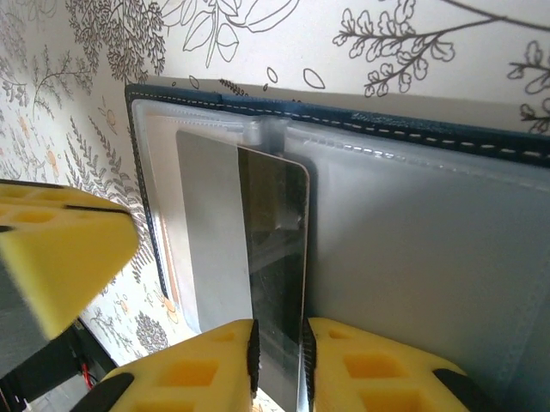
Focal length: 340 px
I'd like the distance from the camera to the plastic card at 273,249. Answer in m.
0.091

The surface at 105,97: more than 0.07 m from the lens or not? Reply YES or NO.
YES

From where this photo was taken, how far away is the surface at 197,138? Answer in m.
0.103

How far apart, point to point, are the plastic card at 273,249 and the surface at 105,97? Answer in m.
0.121

